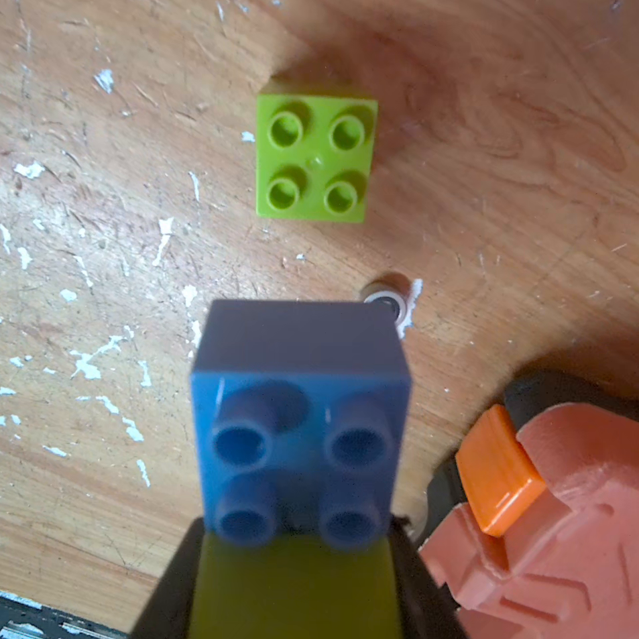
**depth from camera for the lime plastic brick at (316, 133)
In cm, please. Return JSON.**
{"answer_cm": 12.0}

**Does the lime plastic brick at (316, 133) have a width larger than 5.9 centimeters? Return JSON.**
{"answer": false}

